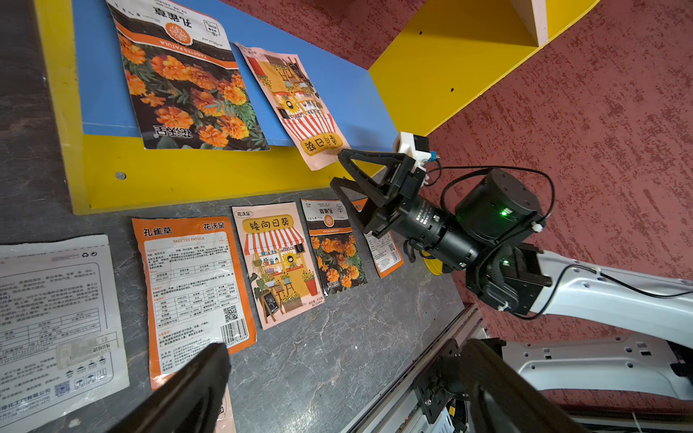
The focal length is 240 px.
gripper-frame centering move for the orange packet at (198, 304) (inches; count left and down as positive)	(6.8, 5.2)
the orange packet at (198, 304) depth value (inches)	11.5
